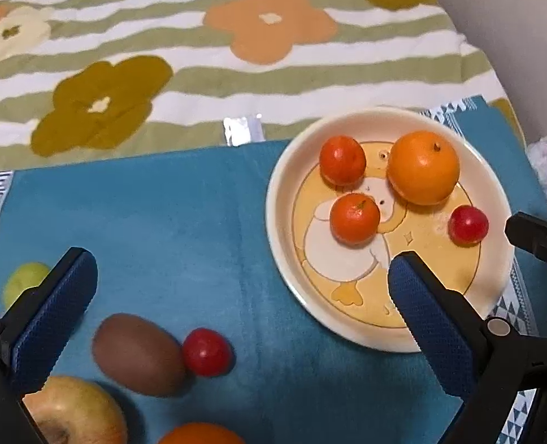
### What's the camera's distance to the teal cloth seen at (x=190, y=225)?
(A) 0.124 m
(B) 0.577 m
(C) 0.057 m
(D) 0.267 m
D

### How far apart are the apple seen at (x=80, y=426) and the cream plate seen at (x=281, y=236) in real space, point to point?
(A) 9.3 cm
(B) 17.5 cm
B

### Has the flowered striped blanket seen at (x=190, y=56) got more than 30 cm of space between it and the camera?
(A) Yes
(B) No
A

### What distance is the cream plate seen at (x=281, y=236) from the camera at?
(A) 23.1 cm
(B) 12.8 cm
A

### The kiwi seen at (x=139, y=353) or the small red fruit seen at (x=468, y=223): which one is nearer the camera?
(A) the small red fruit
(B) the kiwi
B

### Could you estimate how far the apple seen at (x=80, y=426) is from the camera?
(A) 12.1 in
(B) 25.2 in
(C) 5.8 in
C

